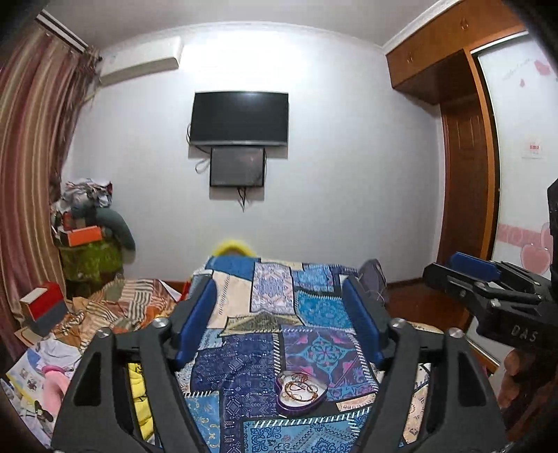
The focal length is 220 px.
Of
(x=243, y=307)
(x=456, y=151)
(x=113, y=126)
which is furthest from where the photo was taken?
(x=456, y=151)

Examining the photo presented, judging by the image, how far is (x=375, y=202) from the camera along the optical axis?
176.1 centimetres

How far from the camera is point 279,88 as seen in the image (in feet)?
4.89

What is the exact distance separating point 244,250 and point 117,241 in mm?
1091

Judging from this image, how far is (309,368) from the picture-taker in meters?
0.39

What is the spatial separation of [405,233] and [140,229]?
2422 millimetres

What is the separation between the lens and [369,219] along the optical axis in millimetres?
1777

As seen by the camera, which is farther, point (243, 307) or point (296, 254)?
point (296, 254)

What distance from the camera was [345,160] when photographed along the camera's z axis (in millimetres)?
1661

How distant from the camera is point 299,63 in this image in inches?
57.81

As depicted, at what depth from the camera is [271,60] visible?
143.4cm

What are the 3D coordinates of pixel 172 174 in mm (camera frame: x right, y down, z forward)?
(-842, -392, 1493)

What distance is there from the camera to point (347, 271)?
3.286ft

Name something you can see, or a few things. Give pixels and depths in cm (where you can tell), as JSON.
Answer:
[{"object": "purple heart-shaped tray", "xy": [302, 390], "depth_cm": 30.9}, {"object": "wooden door", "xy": [464, 194]}, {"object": "TV", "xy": [239, 116], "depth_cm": 142.5}, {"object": "patchwork bedspread", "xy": [313, 313], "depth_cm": 75.7}, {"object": "orange box", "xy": [84, 235]}]

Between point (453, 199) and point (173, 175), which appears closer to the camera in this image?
point (173, 175)

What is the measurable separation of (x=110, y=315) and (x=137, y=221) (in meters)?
1.03

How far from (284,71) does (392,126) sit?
110.7 cm

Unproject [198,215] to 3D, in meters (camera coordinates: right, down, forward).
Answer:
(-0.632, -0.071, 1.575)
